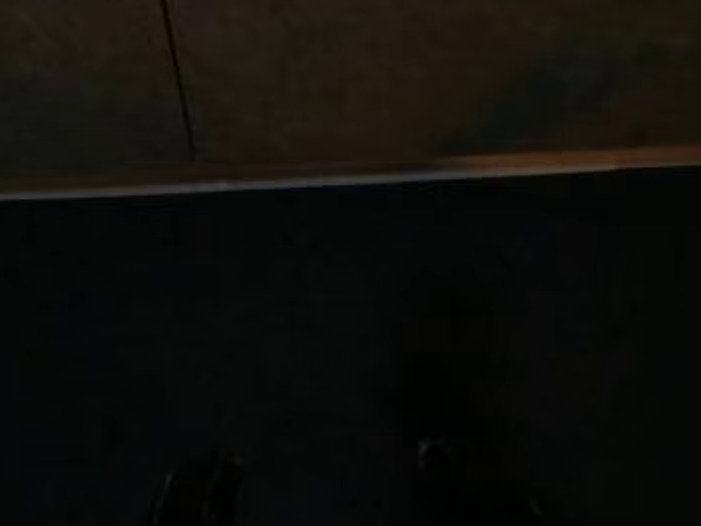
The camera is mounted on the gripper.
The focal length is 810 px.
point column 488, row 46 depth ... 488mm
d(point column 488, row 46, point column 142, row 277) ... 372mm
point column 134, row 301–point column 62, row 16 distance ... 332mm
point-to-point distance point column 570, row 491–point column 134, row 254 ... 432mm
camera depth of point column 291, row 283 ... 719mm
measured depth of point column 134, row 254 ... 714mm
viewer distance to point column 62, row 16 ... 416mm
